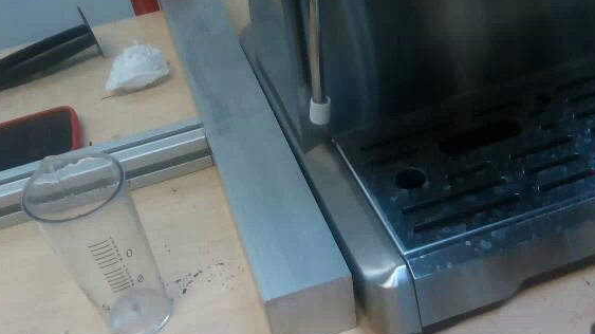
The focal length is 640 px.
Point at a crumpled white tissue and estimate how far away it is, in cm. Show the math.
Location: (136, 66)
Endpoints: (107, 76), (165, 57)
Size in pixels = sqrt((165 - 107)**2 + (76 - 57)**2) = 61 px
Real size ~ 5.3 cm
Depth = focal length * real size / size in pixels = 640 * 5.3 / 61 = 55.6 cm
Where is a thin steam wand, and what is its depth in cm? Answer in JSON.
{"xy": [316, 55], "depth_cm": 37.6}
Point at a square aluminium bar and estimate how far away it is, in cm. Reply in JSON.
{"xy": [266, 203], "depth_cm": 40.0}
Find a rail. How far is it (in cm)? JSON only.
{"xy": [168, 154], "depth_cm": 48.4}
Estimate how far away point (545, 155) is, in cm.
39.1
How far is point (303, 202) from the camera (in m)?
0.40
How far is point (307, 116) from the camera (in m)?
0.41
